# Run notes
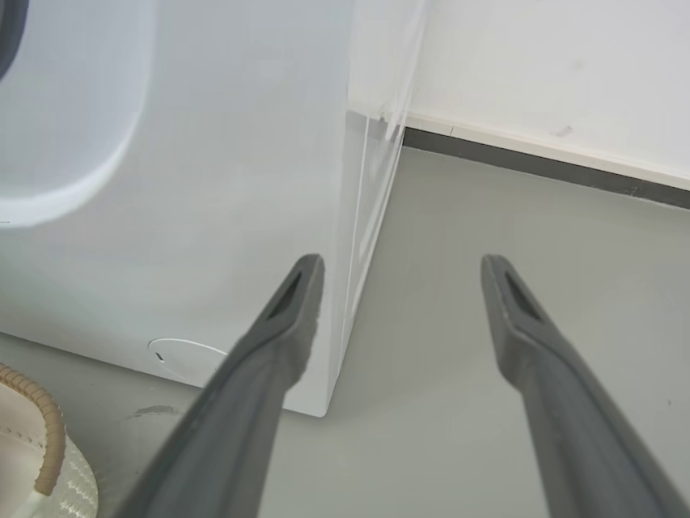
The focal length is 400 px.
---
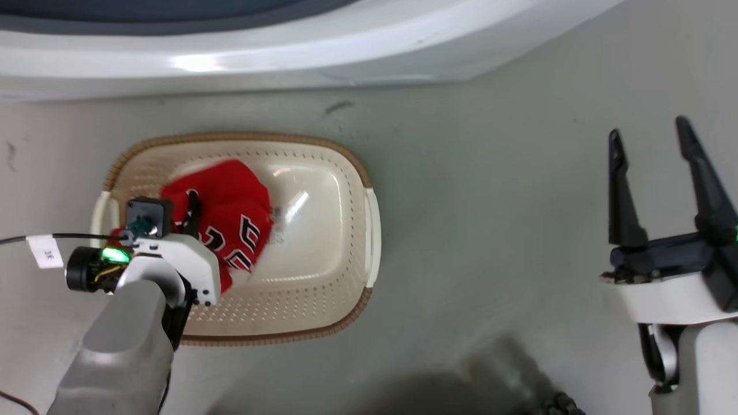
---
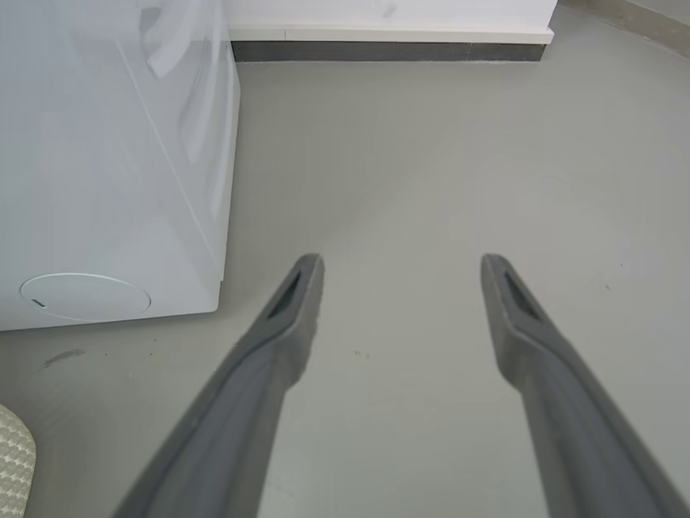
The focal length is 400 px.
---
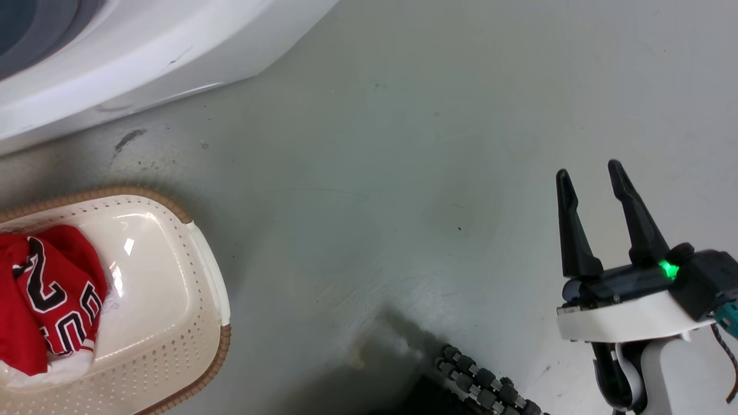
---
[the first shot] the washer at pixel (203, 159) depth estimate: 7.9 inches
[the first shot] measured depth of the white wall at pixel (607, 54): 23.7 inches
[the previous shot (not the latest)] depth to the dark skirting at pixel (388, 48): 32.9 inches
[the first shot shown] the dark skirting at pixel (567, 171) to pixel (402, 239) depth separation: 4.2 inches
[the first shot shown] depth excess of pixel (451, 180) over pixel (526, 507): 14.6 inches
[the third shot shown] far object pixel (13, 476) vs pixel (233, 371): pixel (13, 476)
